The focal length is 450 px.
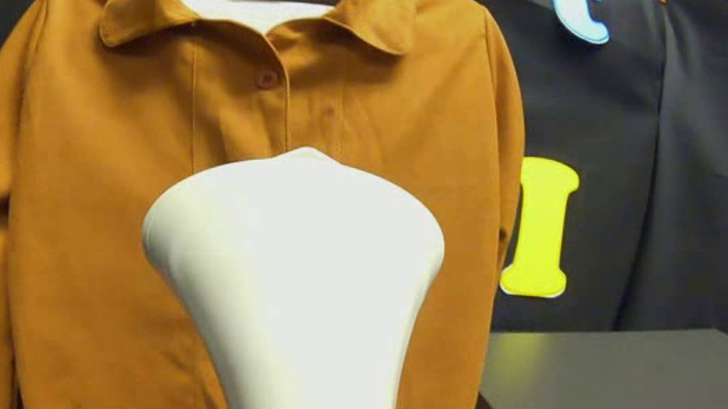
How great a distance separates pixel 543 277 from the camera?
33.22 inches

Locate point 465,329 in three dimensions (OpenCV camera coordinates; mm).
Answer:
(73, 99, 303)

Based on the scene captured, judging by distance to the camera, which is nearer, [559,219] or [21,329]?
[21,329]

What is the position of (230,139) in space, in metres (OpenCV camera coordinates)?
(-0.082, -0.050, 0.275)

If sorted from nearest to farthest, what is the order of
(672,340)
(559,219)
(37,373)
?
(37,373) < (672,340) < (559,219)

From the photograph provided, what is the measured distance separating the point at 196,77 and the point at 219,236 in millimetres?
202

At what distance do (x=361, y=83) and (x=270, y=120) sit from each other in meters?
0.07

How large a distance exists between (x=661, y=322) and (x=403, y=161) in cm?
94.4

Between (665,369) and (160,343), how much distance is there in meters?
0.47

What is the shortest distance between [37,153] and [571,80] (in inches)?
35.88

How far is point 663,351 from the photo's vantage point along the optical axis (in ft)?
1.35

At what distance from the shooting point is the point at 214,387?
0.27m

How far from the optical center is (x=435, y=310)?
0.993ft

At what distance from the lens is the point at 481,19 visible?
0.35 m

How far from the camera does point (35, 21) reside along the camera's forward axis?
0.26m

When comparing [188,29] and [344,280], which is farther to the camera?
[188,29]

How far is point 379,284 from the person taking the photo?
11.8 centimetres

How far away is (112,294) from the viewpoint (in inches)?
9.79

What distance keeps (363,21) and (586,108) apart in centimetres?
74.0

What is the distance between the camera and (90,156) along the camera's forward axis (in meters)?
0.25

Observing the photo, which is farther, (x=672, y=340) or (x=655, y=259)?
(x=655, y=259)

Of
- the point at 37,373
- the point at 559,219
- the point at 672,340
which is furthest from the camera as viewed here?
the point at 559,219

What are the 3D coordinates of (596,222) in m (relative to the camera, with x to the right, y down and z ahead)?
(0.495, 0.018, 0.878)
